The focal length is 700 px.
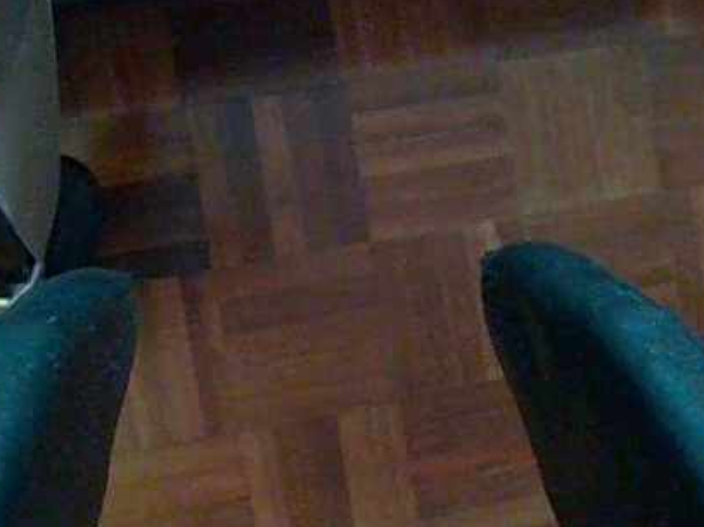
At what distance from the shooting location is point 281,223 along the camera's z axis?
0.555m

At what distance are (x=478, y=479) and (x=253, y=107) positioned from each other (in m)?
0.357

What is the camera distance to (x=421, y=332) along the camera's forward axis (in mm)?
576

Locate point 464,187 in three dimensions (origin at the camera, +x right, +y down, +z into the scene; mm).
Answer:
(92, -63, 579)

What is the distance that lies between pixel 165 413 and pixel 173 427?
0.043ft

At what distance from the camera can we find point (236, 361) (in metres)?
0.551

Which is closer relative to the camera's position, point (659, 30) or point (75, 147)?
point (75, 147)

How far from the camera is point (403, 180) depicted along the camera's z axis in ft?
1.871

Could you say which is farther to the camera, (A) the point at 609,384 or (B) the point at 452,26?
(B) the point at 452,26

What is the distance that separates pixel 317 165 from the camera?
0.558m

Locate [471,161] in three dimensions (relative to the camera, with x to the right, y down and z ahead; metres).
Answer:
(0.098, -0.085, 0.579)

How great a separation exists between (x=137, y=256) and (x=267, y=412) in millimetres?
162

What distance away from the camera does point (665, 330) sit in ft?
0.229

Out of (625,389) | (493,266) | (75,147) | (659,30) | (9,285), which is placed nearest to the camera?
(625,389)

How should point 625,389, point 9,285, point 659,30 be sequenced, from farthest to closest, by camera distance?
point 659,30
point 9,285
point 625,389

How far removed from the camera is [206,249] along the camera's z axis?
1.793ft

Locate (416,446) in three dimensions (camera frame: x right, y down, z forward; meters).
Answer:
(0.051, 0.150, 0.576)

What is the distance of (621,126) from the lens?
599mm

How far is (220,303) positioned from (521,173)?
272mm

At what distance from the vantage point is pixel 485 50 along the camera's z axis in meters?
0.575

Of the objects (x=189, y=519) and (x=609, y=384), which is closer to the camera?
(x=609, y=384)

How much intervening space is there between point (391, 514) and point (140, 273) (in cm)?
28.2

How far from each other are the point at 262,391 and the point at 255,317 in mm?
60
